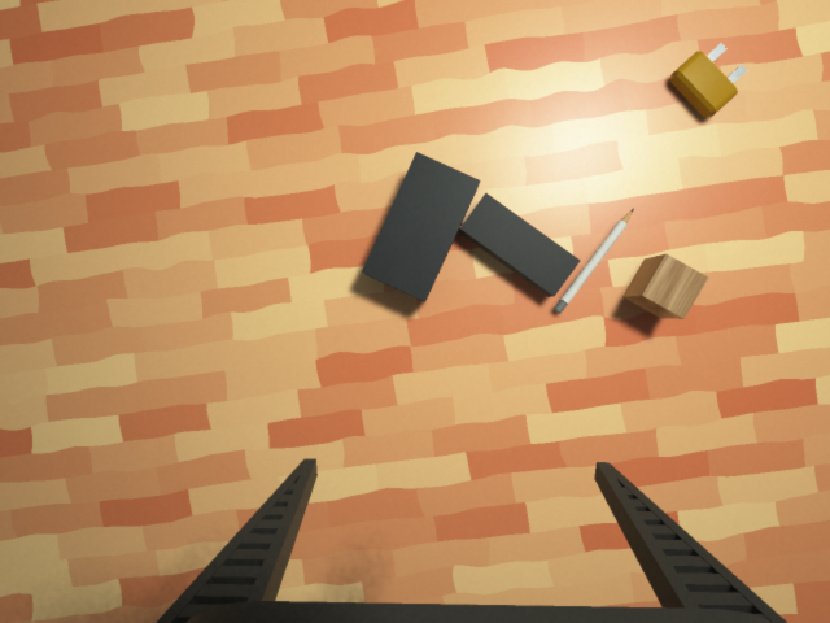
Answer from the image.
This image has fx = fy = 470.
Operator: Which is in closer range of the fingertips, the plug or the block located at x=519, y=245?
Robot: The block.
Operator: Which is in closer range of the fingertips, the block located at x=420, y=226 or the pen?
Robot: The block.
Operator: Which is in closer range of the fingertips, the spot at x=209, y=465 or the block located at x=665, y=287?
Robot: The block located at x=665, y=287.
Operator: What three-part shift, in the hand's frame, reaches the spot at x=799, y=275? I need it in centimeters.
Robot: Right: 27.4 cm, up: 1.1 cm, forward: 22.6 cm.
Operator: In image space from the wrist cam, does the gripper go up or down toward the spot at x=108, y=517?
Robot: Down.
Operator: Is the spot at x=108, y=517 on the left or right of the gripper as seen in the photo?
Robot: Left.
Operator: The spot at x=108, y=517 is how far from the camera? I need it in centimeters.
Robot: About 37.0 cm.
